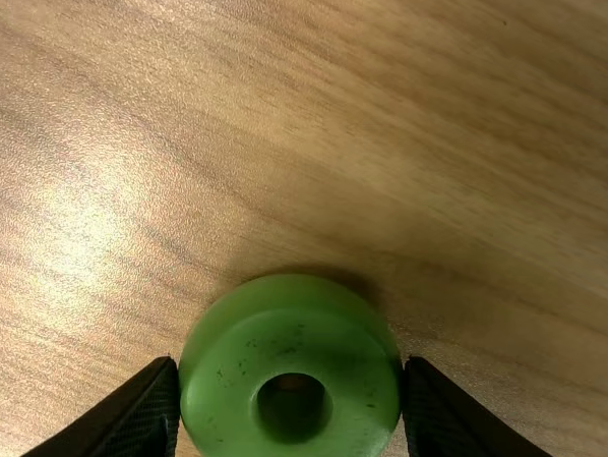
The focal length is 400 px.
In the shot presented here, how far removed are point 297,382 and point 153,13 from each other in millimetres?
91

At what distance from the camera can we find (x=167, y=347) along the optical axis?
0.327 feet

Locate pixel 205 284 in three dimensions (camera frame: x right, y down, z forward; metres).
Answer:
(-0.024, 0.014, 0.097)

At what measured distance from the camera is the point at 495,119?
9.4 centimetres

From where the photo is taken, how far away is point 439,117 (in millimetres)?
93

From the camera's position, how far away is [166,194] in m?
0.092

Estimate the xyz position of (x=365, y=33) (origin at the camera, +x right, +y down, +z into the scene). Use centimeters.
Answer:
(1.4, -4.3, 8.8)

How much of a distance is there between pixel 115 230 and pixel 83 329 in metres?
0.028

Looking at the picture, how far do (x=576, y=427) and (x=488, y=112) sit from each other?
0.307ft

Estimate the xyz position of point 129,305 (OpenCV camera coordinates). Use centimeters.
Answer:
(-4.4, 1.9, 9.7)

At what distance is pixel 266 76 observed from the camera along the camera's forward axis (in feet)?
0.290

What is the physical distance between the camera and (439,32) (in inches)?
3.51

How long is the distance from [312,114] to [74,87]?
5.3 centimetres

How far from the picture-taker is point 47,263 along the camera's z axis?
9.3 centimetres

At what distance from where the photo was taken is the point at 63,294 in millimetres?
95

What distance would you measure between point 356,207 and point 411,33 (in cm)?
4.1

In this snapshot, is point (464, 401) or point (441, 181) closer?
point (464, 401)

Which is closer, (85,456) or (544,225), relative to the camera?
(85,456)

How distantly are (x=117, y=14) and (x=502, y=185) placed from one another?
0.096 metres

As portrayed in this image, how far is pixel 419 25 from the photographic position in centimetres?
8.9

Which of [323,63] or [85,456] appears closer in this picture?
[85,456]
